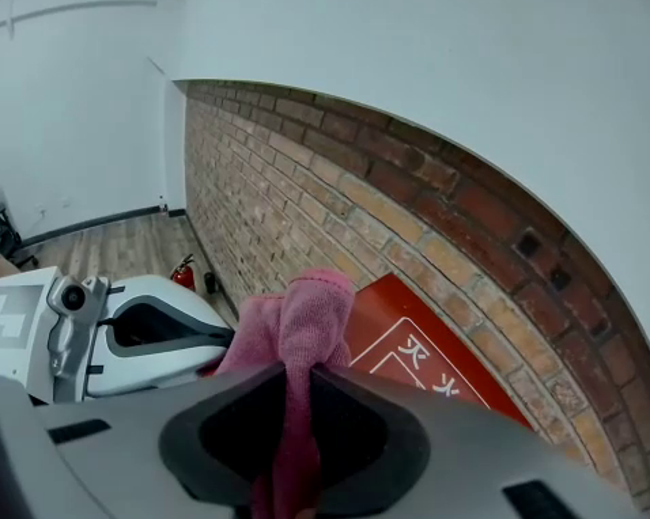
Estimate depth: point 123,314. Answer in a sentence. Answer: I'd say 102 millimeters.
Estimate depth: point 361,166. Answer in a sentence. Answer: I'd say 449 millimeters.
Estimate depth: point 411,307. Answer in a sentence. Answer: I'd say 183 millimeters.
